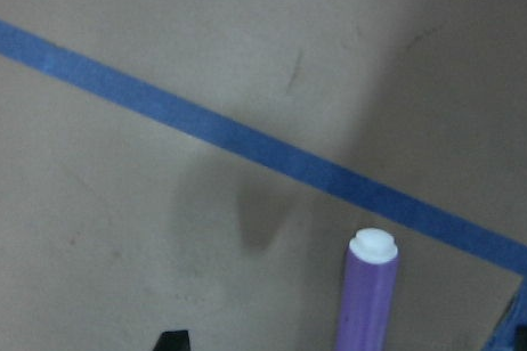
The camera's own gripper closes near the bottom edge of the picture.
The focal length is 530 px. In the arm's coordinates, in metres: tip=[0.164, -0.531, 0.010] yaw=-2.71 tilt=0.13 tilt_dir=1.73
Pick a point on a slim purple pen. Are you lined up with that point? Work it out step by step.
Slim purple pen: at (364, 331)
Where the gripper would land: (347, 318)
Error right in the image ≈ 0.006 m
Error up in the image ≈ -0.005 m
Image right, in the arm's axes = (cos(yaw), sin(yaw)) = (cos(-2.71), sin(-2.71)) = (-0.908, -0.418)
Image up, in the arm's axes = (-sin(yaw), cos(yaw)) = (0.418, -0.908)
Move = error right * image right + error up * image up = 0.006 * (-0.908, -0.418) + (-0.005) * (0.418, -0.908) = (-0.008, 0.002) m
New position = tip + move = (0.164, -0.531) + (-0.008, 0.002) = (0.156, -0.529) m
Distance to move = sqrt((-0.008)^2 + 0.002^2) = 0.008 m
Lined up (within 0.02 m)? 0.008 < 0.02, so yes
